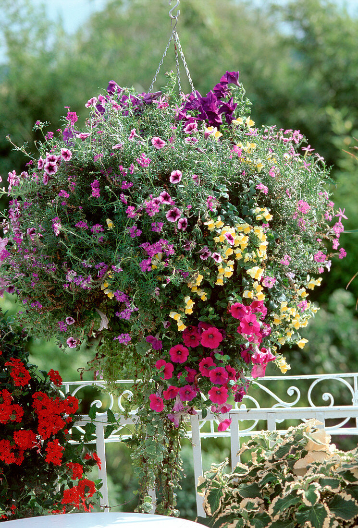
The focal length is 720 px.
Report the depth value at the metal chain located at [185, 65]. Measure in feet. Use a full sentence.
=> Looking through the camera, the metal chain located at [185, 65] is about 6.8 feet away.
